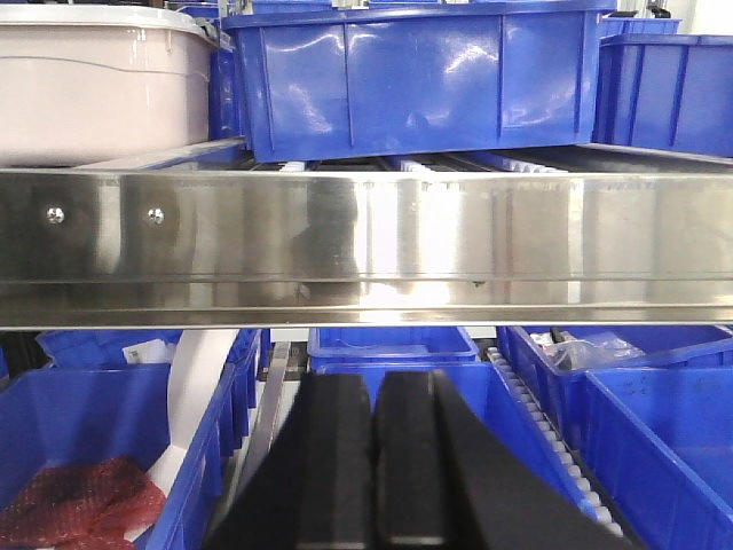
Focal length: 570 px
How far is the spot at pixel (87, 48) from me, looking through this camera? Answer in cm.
Roughly 53.2 cm.
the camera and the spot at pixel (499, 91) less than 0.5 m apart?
Nope.
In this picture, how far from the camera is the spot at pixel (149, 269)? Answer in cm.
Roughly 34.3 cm.
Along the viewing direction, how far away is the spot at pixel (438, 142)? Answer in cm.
Roughly 70.8 cm.
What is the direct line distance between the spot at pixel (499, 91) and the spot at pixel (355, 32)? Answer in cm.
Roughly 18.4 cm.
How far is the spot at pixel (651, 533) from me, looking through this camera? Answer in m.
Roughly 0.767 m.
